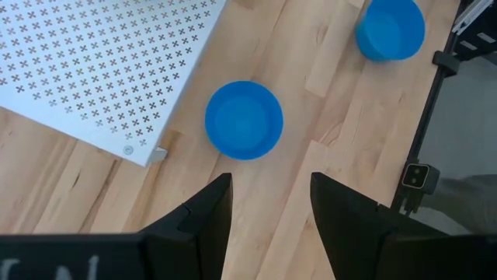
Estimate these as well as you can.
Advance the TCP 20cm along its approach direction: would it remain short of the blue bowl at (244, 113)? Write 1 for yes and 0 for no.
1
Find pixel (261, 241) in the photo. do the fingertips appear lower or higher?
higher
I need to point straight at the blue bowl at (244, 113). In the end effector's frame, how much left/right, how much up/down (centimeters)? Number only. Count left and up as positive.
+2.2, -4.3
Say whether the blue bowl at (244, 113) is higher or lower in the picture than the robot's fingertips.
higher
